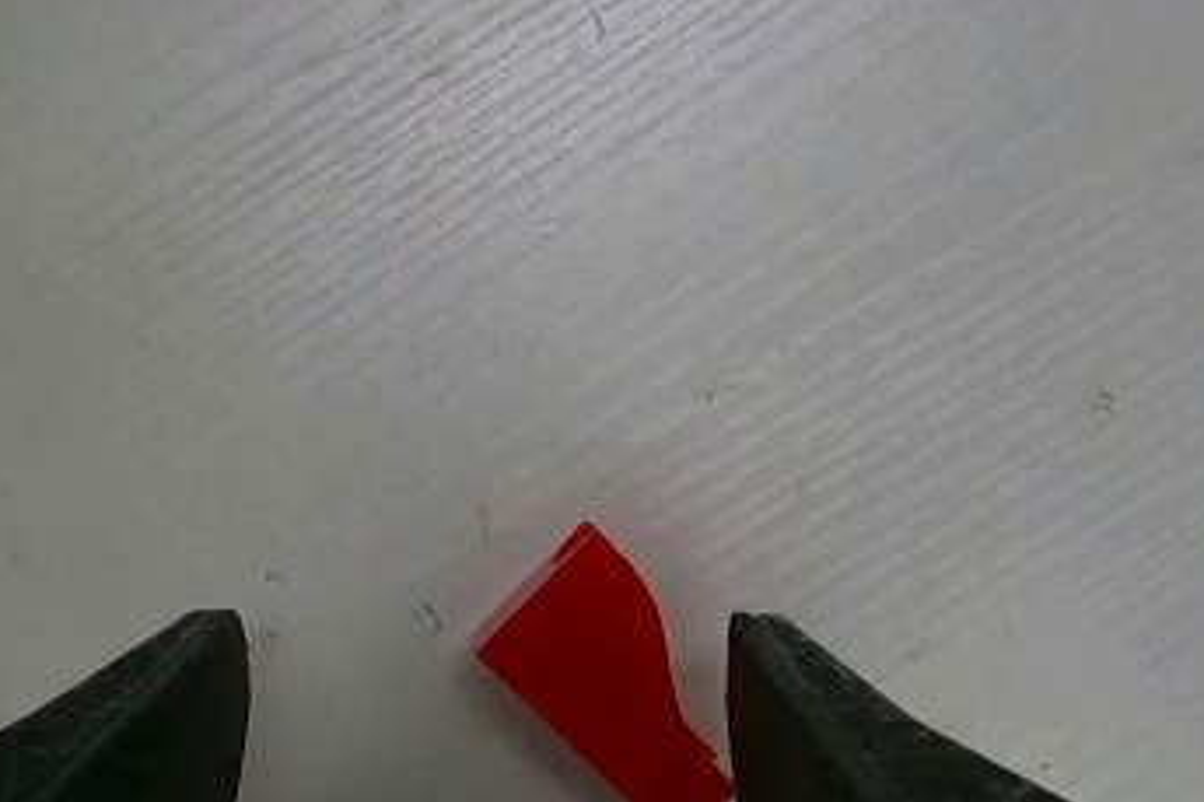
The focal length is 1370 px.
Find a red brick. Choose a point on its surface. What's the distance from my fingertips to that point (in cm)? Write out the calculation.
Where the fingertips would meet: pixel (477, 638), depth ≈ 14.9 cm
Red brick: pixel (610, 684), depth ≈ 15.2 cm
Ahead = object depth - fingertip depth = 15.2 - 14.9 = 0.3 cm
Right of the fingertips ≈ 1.5 cm
Down from the fingertips ≈ 0.5 cm
Distance = sqrt(ahead^2 + right^2 + down^2) = sqrt(0.3^2 + 1.5^2 + 0.5^2) = 1.6 cm
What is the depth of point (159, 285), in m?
0.159
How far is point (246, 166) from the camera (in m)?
0.159
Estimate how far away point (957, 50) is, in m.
0.160
